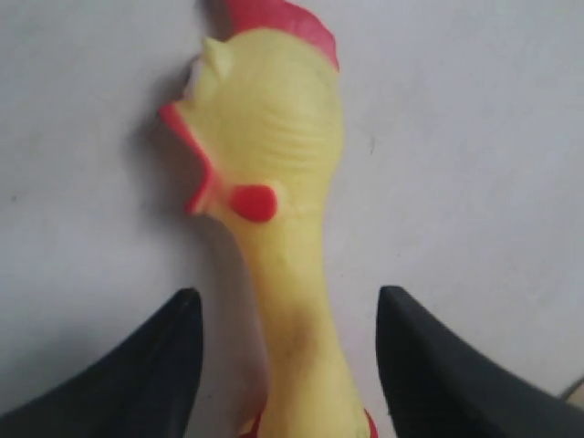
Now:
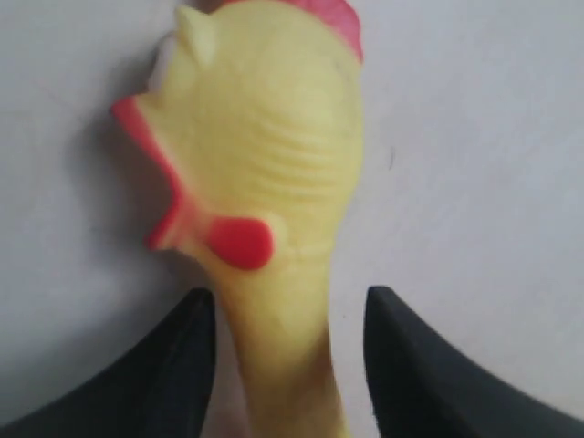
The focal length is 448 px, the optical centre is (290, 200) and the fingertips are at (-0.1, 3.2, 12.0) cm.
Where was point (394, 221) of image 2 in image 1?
[377, 197]
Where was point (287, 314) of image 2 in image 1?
[290, 257]
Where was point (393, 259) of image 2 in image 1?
[378, 229]
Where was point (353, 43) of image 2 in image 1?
[331, 57]
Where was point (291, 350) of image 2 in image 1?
[295, 285]
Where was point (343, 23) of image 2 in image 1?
[323, 43]
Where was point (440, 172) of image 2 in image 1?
[413, 156]
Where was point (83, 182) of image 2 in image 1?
[134, 169]
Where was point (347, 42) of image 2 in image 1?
[326, 56]
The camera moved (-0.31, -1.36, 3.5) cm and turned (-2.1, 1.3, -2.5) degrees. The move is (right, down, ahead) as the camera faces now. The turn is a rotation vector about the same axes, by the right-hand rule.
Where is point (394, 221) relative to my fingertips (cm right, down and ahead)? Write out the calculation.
Same point in image 1: (377, 197)
Lens distortion: small
Without the rotation = (377, 197) rotated by (2.1, -1.3, 2.5) degrees = (367, 184)
Shift in y = 184 - 221 = -37 px
Pixels from centre = 184 - 200 = -16 px
Depth = (focal length · move down - pixels from centre · move ahead) / shift = (448 · (-1.36) - (-16) · 3.5) / (-37) = (-609.28 - (-56)) / (-37) = -553.28 / (-37) = 15.0 cm
Right of the camera = (x - centre x) · depth / focal length = (394 - 290) · 15.0 / 448 = 3.5 cm
Down from the camera = (y - centre y) · depth / focal length = (221 - 200) · 15.0 / 448 = 0.7 cm
Offset = (right, down, depth) - fingertips = (3.5, 0.7, 15.0) - (-0.1, 3.2, 12.0) = (3.6, -2.5, 3.0) cm
Would the fingertips close on that exact spot? no
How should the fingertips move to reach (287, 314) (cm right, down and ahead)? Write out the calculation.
Same point in image 1: (290, 257)
Lens distortion: small
Without the rotation = (290, 257) rotated by (2.1, -1.3, 2.5) degrees = (278, 240)
Shift in y = 240 - 314 = -74 px
Pixels from centre = 240 - 200 = 40 px
Depth = (focal length · move down - pixels from centre · move ahead) / shift = (448 · (-1.36) - 40 · 3.5) / (-74) = (-609.28 - 140) / (-74) = -749.28 / (-74) = 10.1 cm
Right of the camera = (x - centre x) · depth / focal length = (287 - 290) · 10.1 / 448 = -0.1 cm
Down from the camera = (y - centre y) · depth / focal length = (314 - 200) · 10.1 / 448 = 2.6 cm
Offset = (right, down, depth) - fingertips = (-0.1, 2.6, 10.1) - (-0.1, 3.2, 12.0) = (0.0, -0.6, -1.9) cm
Would the fingertips close on that exact spot? maybe
